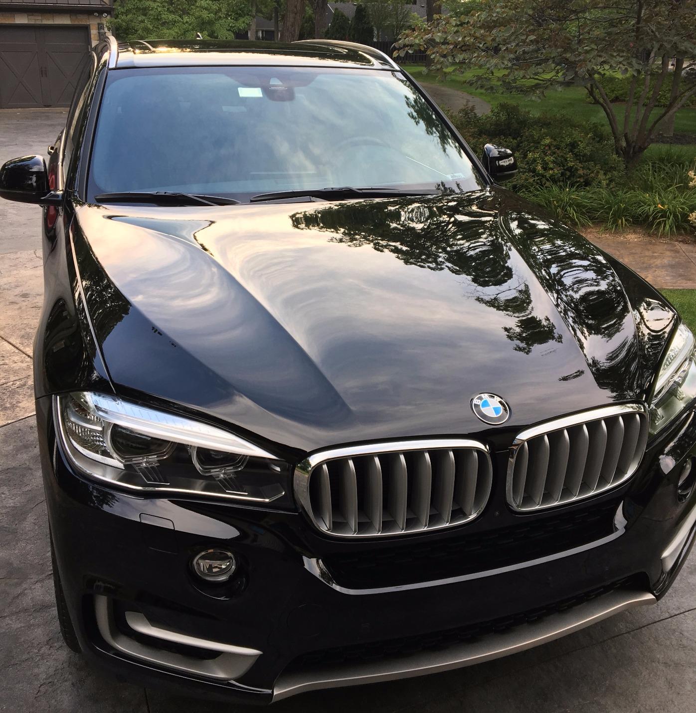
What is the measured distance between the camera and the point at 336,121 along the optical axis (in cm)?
359

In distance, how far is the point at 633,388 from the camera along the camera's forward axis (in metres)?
2.12

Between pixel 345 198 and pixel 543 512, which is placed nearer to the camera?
pixel 543 512

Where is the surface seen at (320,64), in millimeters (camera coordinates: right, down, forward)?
(-137, -1476, 3898)

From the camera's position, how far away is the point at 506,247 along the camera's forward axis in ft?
9.02

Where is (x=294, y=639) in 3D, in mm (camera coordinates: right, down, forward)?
(-124, 657, 1792)

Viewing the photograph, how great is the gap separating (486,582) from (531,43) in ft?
27.3

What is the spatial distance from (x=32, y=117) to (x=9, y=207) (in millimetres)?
14297

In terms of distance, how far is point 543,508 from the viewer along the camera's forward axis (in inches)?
76.7

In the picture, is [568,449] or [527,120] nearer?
[568,449]

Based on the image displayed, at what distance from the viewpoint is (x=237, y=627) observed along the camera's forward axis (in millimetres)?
1786

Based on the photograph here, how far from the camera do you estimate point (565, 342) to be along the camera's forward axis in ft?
7.29

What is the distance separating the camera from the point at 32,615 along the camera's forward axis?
8.66 feet

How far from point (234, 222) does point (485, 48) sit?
7549 mm

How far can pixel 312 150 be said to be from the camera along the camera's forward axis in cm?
342

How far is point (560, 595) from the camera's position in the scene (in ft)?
6.59

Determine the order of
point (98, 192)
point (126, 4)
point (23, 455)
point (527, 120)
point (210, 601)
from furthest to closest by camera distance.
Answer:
point (126, 4), point (527, 120), point (23, 455), point (98, 192), point (210, 601)

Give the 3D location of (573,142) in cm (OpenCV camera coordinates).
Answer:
(264, -251, 905)

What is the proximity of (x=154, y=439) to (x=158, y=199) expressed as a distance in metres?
1.46

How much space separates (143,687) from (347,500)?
2.49 ft

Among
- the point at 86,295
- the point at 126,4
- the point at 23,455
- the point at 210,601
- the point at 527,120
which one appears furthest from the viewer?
the point at 126,4

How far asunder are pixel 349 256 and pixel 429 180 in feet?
3.30

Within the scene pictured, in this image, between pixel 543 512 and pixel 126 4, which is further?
pixel 126 4
